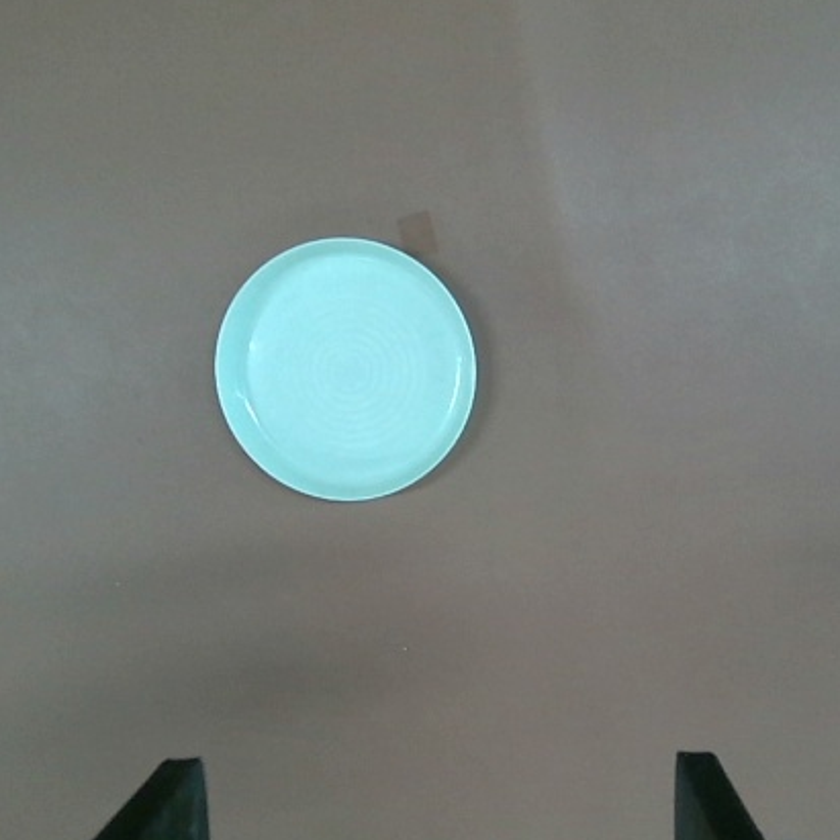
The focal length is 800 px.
Q: Lateral shift needed to align the end effector with the green plate seen at <346, 370>? No need to be exact. Spell it out.
A: Four inches left.
Q: Quick one: depth of the green plate seen at <346, 370>? No need to be exact. Spell it out.
A: Twenty-three inches.
Q: vertical offset, wrist-cam image, gripper line to the green plate seen at <346, 370>
No need to be exact. Spell it out.
A: Four inches up.
